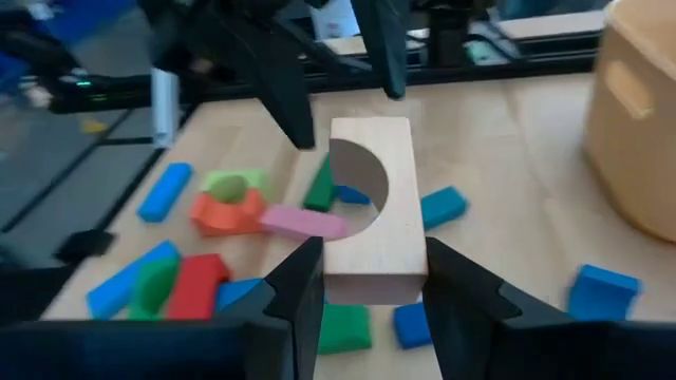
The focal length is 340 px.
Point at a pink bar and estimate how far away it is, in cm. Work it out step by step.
Pixel: (292, 222)
Opposite edges: (301, 238), (307, 210)
Span in pixels = √((307 - 301)² + (238 - 210)²) = 29 px
Physical span ≈ 2.5 cm
Distance = focal length · physical span / span in pixels = 340 · 2.5 / 29 = 29.3 cm
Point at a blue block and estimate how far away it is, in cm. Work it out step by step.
Pixel: (161, 200)
Opposite edges: (146, 222), (184, 164)
Span in pixels = √((184 - 146)² + (222 - 164)²) = 69 px
Physical span ≈ 7.7 cm
Distance = focal length · physical span / span in pixels = 340 · 7.7 / 69 = 37.9 cm
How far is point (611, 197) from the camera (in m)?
0.28
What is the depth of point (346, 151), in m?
0.12
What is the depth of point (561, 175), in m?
0.31
